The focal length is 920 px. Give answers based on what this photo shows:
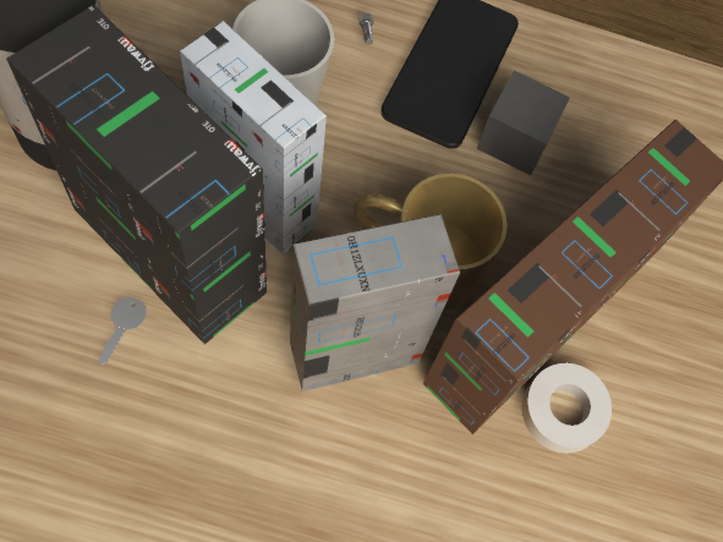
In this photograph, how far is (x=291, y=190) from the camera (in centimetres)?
63.9

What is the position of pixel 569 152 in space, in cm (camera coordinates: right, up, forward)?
(18.1, 10.4, 78.9)

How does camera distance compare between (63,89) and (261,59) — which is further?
(261,59)

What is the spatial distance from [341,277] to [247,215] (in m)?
0.082

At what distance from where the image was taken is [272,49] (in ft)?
2.461

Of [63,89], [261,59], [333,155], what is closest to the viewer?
[63,89]

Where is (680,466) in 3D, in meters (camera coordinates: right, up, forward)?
(0.245, -0.150, 0.686)

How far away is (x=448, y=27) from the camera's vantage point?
82.0 cm

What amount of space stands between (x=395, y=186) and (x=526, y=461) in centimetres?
24.8

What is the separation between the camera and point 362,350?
629mm

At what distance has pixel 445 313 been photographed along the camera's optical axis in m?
0.720

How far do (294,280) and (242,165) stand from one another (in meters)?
0.081

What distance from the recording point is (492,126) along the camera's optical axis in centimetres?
74.4

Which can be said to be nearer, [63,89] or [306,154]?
[63,89]

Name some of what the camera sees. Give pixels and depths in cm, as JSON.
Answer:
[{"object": "key", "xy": [122, 323], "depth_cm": 69.3}, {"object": "box", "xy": [262, 126], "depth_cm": 58.1}]

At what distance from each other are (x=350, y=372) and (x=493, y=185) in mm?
213

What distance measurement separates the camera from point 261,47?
29.18 inches

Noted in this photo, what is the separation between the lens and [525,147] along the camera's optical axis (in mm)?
746
